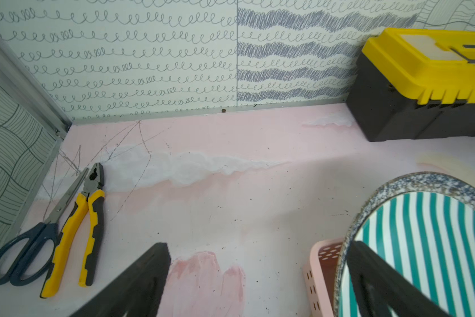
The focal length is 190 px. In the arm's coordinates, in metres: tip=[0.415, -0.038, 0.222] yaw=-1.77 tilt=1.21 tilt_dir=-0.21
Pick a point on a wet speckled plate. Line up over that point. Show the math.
Wet speckled plate: pixel (459, 198)
Going straight down, the gripper lands at: (251, 300)
Gap right in the picture ≈ 0.255 m
Gap up in the picture ≈ 0.086 m
Picture right, in the arm's axes = (cos(yaw), sin(yaw)) = (cos(-1.77), sin(-1.77)) = (-0.198, -0.980)
Picture up, in the arm's axes = (-sin(yaw), cos(yaw)) = (0.980, -0.198)
Move = gap right × picture right + gap up × picture up = 0.255 × (-0.198, -0.980) + 0.086 × (0.980, -0.198) = (0.034, -0.267) m
New position = tip + move = (0.415, -0.038) + (0.034, -0.267) = (0.449, -0.305) m
Length of the move = √(0.034² + (-0.267)²) = 0.269 m
Lined up already (within 0.02 m)? 0.269 ≥ 0.02, so no
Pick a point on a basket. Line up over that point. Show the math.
Basket: pixel (321, 266)
Going straight down, the gripper lands at: (251, 300)
Gap right in the picture ≈ 0.077 m
Gap up in the picture ≈ 0.023 m
Picture right, in the arm's axes = (cos(yaw), sin(yaw)) = (cos(-1.77), sin(-1.77)) = (-0.198, -0.980)
Picture up, in the arm's axes = (-sin(yaw), cos(yaw)) = (0.980, -0.198)
Move = gap right × picture right + gap up × picture up = 0.077 × (-0.198, -0.980) + 0.023 × (0.980, -0.198) = (0.007, -0.080) m
New position = tip + move = (0.415, -0.038) + (0.007, -0.080) = (0.422, -0.118) m
Length of the move = √(0.007² + (-0.080)²) = 0.080 m
Lined up already (within 0.02 m)? 0.080 ≥ 0.02, so no
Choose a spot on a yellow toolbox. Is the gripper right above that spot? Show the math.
Yellow toolbox: pixel (440, 83)
Going straight down, the gripper lands at: (251, 300)
Gap right in the picture ≈ 0.298 m
Gap up in the picture ≈ 0.250 m
Picture right, in the arm's axes = (cos(yaw), sin(yaw)) = (cos(-1.77), sin(-1.77)) = (-0.198, -0.980)
Picture up, in the arm's axes = (-sin(yaw), cos(yaw)) = (0.980, -0.198)
Move = gap right × picture right + gap up × picture up = 0.298 × (-0.198, -0.980) + 0.250 × (0.980, -0.198) = (0.186, -0.342) m
New position = tip + move = (0.415, -0.038) + (0.186, -0.342) = (0.601, -0.380) m
Length of the move = √(0.186² + (-0.342)²) = 0.389 m
Lined up (within 0.02 m)? 0.389 ≥ 0.02, so no
